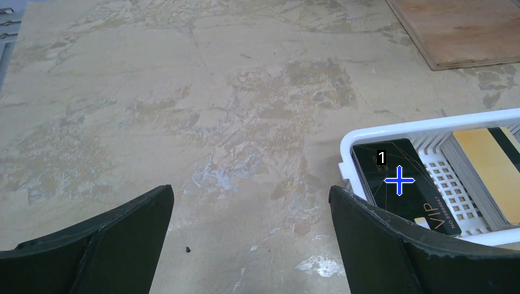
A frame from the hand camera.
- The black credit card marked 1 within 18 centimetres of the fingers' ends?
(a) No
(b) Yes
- b
